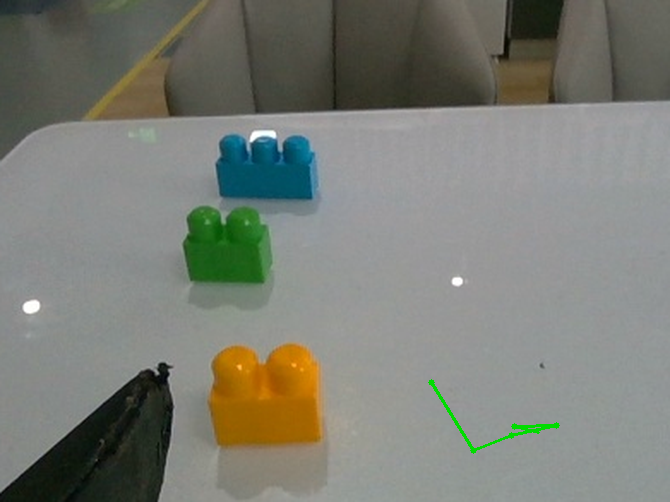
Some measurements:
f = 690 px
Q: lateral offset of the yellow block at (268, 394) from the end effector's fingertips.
Left by 66 millimeters
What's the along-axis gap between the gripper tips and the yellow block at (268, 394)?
213 millimeters
